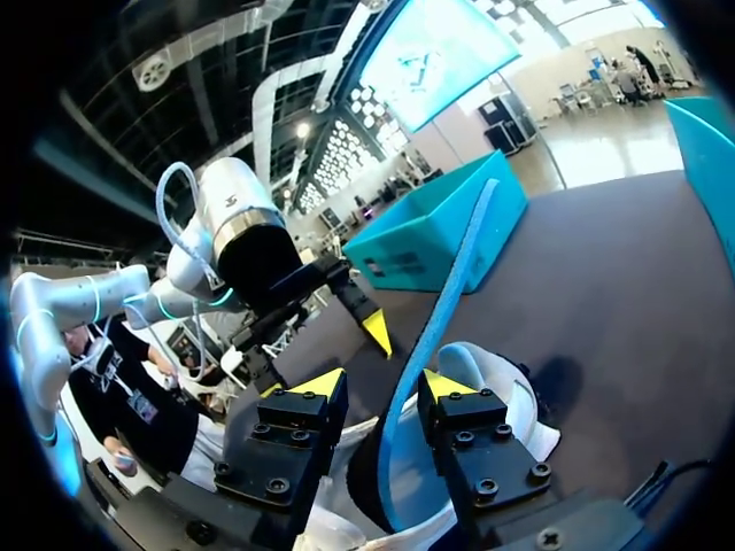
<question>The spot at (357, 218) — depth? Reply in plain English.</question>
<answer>The distance from the camera to the spot at (357, 218) is 6.58 meters.</answer>
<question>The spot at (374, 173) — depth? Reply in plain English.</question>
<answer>The distance from the camera to the spot at (374, 173) is 6.22 meters.</answer>
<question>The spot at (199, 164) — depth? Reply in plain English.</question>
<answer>The distance from the camera to the spot at (199, 164) is 3.97 meters.</answer>
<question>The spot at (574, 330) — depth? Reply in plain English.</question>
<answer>The distance from the camera to the spot at (574, 330) is 0.19 meters.</answer>
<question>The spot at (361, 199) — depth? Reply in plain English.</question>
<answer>The distance from the camera to the spot at (361, 199) is 6.55 meters.</answer>
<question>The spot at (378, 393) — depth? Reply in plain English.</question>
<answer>The distance from the camera to the spot at (378, 393) is 0.32 meters.</answer>
